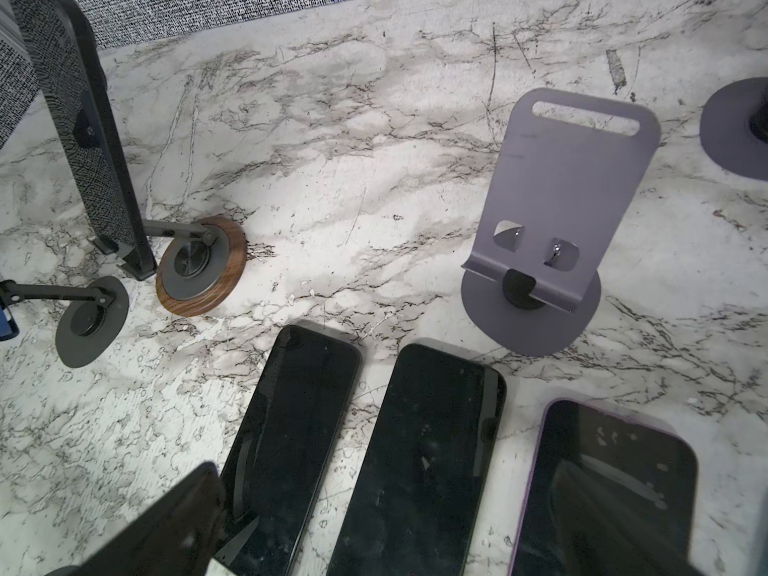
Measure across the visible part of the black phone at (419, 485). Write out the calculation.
Physical span ≈ 7.2 cm
Edge pixels: (360, 469), (478, 502)
Span in pixels = √((478 - 360)² + (502 - 469)²) = 123 px
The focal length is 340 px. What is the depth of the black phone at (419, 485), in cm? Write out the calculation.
Distance = focal length · physical span / span in pixels = 340 · 7.2 / 123 = 19.9 cm
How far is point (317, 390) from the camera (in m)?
0.236
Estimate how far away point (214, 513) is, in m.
0.094
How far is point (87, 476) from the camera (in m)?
0.270
